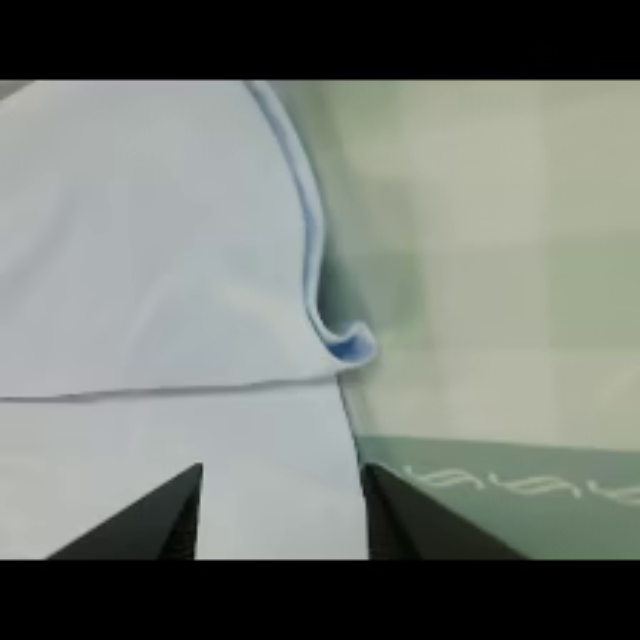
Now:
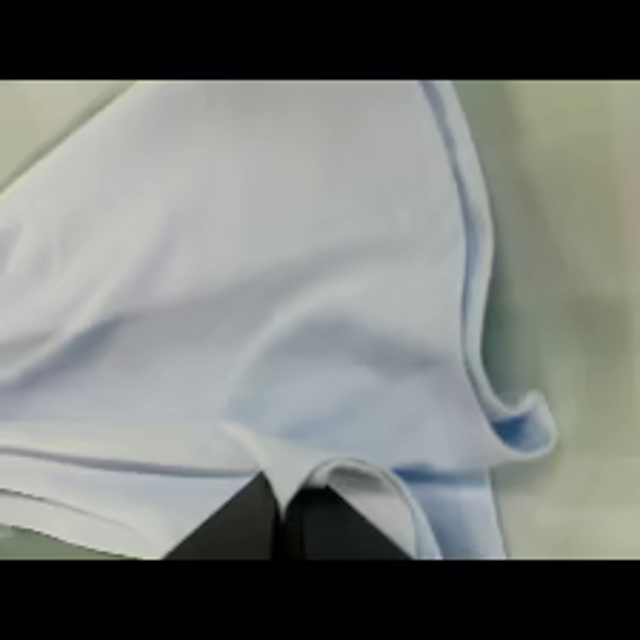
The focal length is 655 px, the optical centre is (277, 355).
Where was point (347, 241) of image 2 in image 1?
[231, 205]
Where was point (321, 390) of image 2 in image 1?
[224, 320]
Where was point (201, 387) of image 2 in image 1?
[122, 325]
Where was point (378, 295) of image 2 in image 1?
[261, 247]
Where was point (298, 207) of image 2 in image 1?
[188, 177]
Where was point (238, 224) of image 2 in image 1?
[138, 191]
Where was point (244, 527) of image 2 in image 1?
on the gripper
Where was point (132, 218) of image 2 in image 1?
[38, 185]
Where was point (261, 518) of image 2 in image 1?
on the gripper
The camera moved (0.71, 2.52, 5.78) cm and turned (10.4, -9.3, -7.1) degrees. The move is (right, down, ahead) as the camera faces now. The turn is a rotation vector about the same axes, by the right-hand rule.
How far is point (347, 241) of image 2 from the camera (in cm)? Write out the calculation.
Same point in image 1: (231, 205)
Lens distortion: small
Corrected for the turn = (231, 205) rotated by (-10.4, 9.3, 7.1) degrees = (349, 328)
Parallax in y = 328 - 241 = 87 px
Pixels from centre = 328 - 355 = -27 px
Depth = (focal length * move down - pixels from centre * move ahead) / parallax = (655 * 2.52 - (-27) * 5.78) / 87 = (1650.6 - (-156.06)) / 87 = 1806.66 / 87 = 20.8 cm
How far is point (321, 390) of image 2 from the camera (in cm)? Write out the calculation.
Same point in image 1: (224, 320)
Lens distortion: small
Corrected for the turn = (224, 320) rotated by (-10.4, 9.3, 7.1) degrees = (328, 440)
Parallax in y = 440 - 390 = 50 px
Pixels from centre = 440 - 355 = 85 px
Depth = (focal length * move down - pixels from centre * move ahead) / parallax = (655 * 2.52 - 85 * 5.78) / 50 = (1650.6 - 491.3) / 50 = 1159.3 / 50 = 23.2 cm
